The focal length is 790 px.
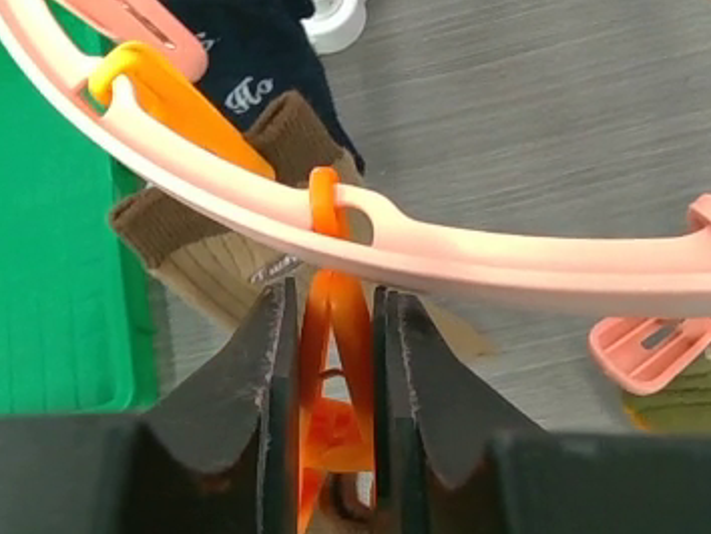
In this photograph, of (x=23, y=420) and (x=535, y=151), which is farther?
(x=535, y=151)

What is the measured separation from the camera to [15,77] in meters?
0.646

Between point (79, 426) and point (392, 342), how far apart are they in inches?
3.28

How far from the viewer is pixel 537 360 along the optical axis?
48.8cm

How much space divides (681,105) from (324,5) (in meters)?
0.255

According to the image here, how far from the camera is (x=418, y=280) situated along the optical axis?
128 millimetres

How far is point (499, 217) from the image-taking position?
1.704ft

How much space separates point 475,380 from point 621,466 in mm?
66

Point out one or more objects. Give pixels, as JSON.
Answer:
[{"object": "ring", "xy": [563, 249]}, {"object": "navy sock", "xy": [252, 71]}, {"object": "orange clip", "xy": [338, 382]}]

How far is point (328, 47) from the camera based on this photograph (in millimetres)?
573

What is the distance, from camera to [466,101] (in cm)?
54.7

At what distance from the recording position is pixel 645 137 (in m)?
0.510

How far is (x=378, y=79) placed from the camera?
0.568 metres

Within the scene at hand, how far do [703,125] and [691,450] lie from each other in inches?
20.64

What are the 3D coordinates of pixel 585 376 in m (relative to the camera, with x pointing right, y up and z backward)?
(0.139, -0.066, -0.479)

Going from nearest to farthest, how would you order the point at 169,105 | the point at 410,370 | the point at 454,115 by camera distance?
the point at 410,370 → the point at 169,105 → the point at 454,115

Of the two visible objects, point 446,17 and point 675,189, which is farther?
point 446,17

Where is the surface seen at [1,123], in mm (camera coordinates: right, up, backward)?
(-289, 117, -635)
